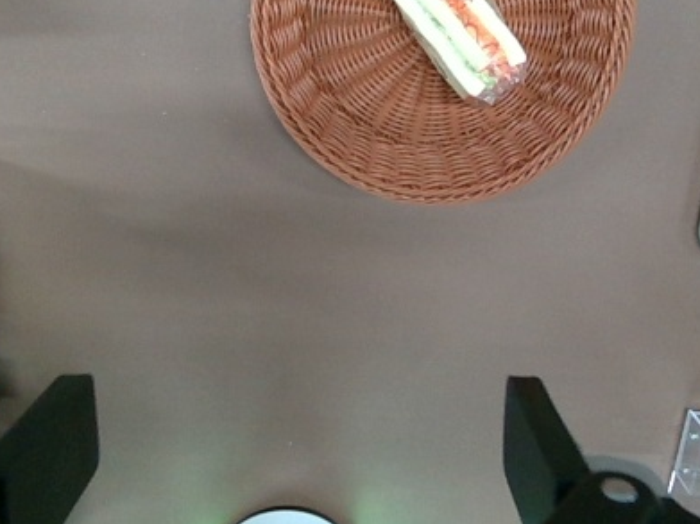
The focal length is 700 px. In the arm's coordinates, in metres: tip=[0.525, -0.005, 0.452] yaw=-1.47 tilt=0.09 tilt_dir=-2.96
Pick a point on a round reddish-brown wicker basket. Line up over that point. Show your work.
Round reddish-brown wicker basket: pixel (317, 84)
Going straight down, the gripper lands at: (335, 95)
Gap right in the picture ≈ -0.015 m
Gap up in the picture ≈ 0.011 m
Picture right, in the arm's axes = (cos(yaw), sin(yaw)) = (cos(-1.47), sin(-1.47)) = (0.101, -0.995)
Picture up, in the arm's axes = (-sin(yaw), cos(yaw)) = (0.995, 0.101)
Move = gap right · picture right + gap up · picture up = -0.015 · (0.101, -0.995) + 0.011 · (0.995, 0.101) = (0.009, 0.016) m
Goal = tip + move = (0.525, -0.005) + (0.009, 0.016) = (0.534, 0.011) m
Length of the move = √(0.009² + 0.016²) = 0.018 m
Lined up before the move (within 0.02 m)? 0.018 < 0.02, so yes
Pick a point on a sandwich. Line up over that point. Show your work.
Sandwich: pixel (453, 13)
Going straight down, the gripper lands at: (335, 95)
Gap right in the picture ≈ 0.087 m
Gap up in the picture ≈ 0.071 m
Picture right, in the arm's axes = (cos(yaw), sin(yaw)) = (cos(-1.47), sin(-1.47)) = (0.101, -0.995)
Picture up, in the arm's axes = (-sin(yaw), cos(yaw)) = (0.995, 0.101)
Move = gap right · picture right + gap up · picture up = 0.087 · (0.101, -0.995) + 0.071 · (0.995, 0.101) = (0.079, -0.079) m
Goal = tip + move = (0.525, -0.005) + (0.079, -0.079) = (0.604, -0.084) m
Length of the move = √(0.079² + (-0.079)²) = 0.112 m
Lined up before the move (within 0.02 m)? 0.112 ≥ 0.02, so no
